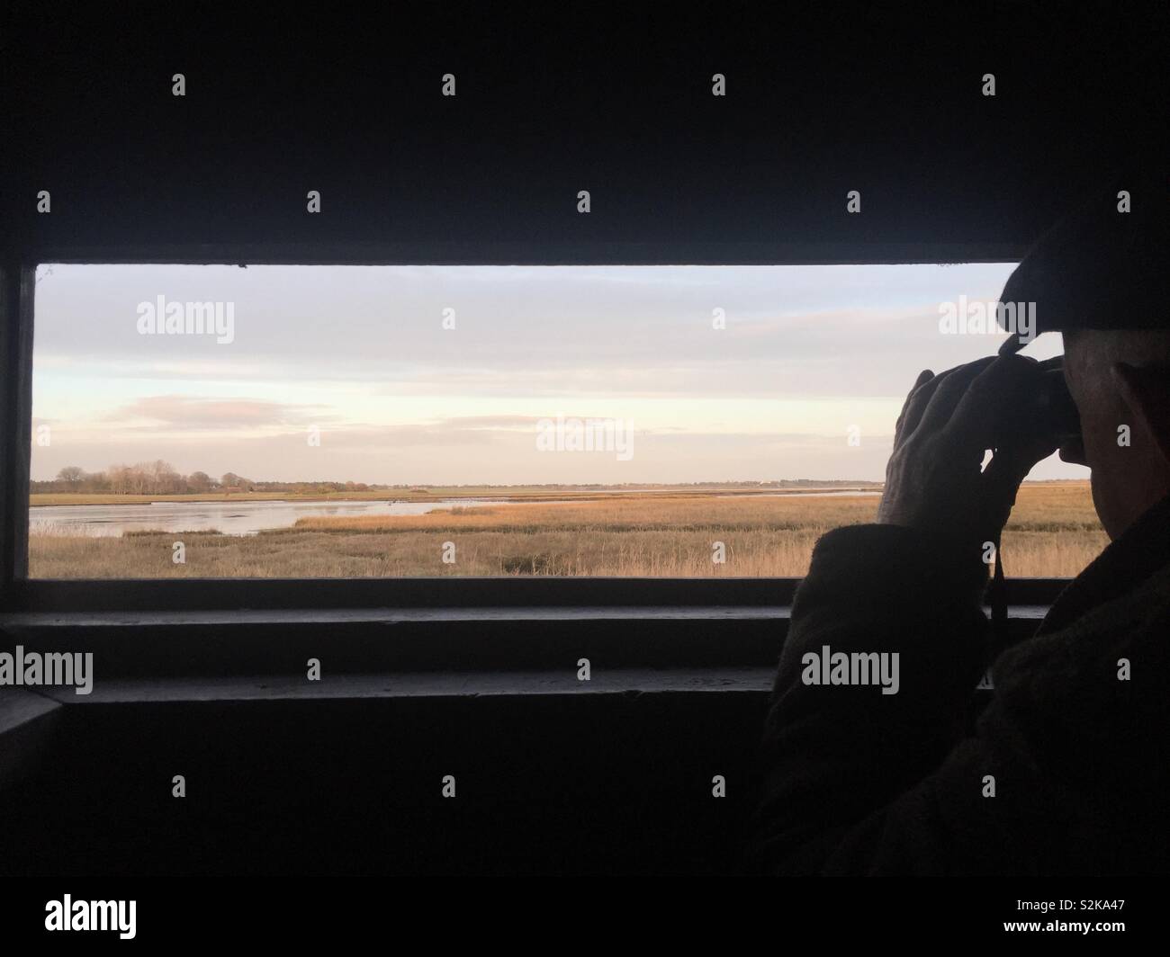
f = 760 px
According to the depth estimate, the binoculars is 63.6 cm from the camera.
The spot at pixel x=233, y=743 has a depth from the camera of 87.3 cm.
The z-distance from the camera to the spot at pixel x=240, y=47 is 90.4 cm.
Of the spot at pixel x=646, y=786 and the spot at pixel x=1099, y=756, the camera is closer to the spot at pixel x=1099, y=756.
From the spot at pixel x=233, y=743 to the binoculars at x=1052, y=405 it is 90.1 cm.
